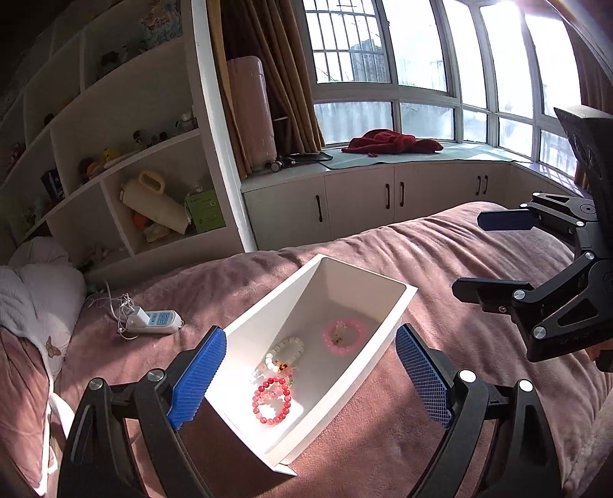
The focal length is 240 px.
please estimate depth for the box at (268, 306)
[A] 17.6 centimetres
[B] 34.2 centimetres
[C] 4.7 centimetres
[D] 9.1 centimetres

[B] 34.2 centimetres

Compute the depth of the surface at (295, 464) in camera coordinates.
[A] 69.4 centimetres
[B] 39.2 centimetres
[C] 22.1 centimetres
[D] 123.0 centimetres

[C] 22.1 centimetres

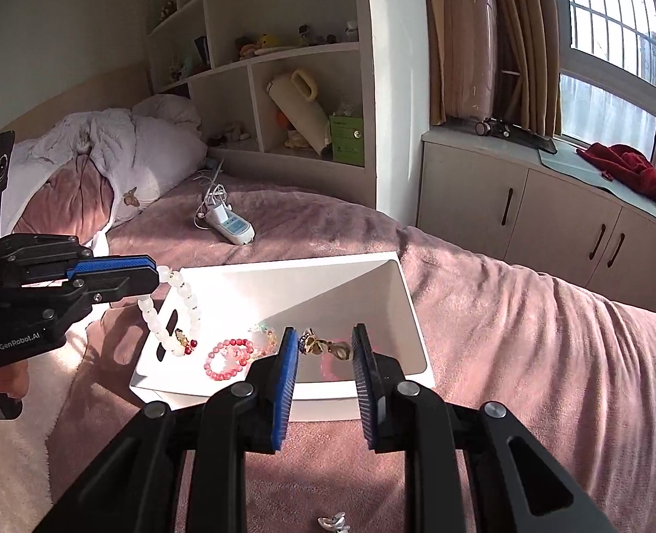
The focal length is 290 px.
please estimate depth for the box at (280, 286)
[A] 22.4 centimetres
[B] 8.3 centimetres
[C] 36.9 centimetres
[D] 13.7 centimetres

[C] 36.9 centimetres

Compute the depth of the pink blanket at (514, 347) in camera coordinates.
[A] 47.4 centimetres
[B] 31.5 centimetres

[B] 31.5 centimetres

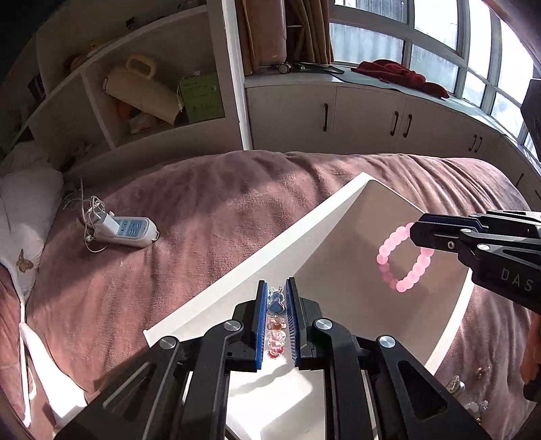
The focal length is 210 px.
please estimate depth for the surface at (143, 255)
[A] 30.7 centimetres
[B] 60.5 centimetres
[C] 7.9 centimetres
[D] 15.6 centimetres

[A] 30.7 centimetres

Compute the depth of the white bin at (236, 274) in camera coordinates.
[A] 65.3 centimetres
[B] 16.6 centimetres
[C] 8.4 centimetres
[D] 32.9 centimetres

[B] 16.6 centimetres

